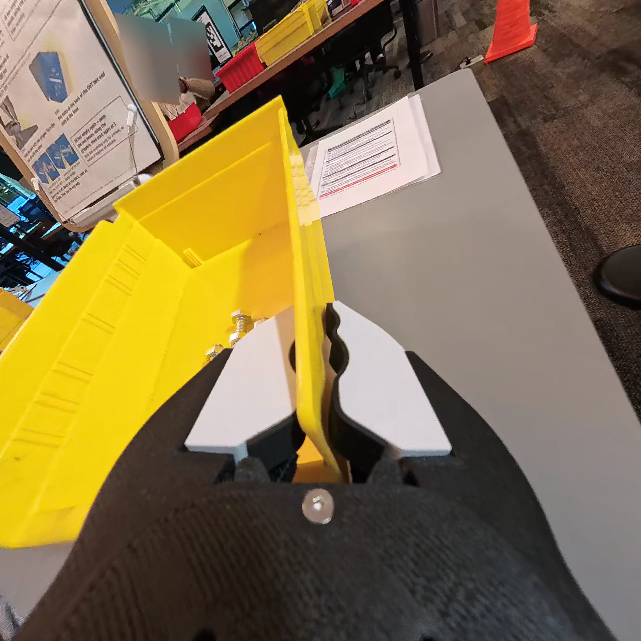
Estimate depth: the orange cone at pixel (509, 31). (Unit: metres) 1.881 m
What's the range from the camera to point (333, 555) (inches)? 1.7 in
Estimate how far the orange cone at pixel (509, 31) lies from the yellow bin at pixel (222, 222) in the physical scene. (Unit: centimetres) 286.5 cm
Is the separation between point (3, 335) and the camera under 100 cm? Yep
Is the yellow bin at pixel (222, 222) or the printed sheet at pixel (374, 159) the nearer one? The yellow bin
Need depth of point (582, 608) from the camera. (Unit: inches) 1.7 in
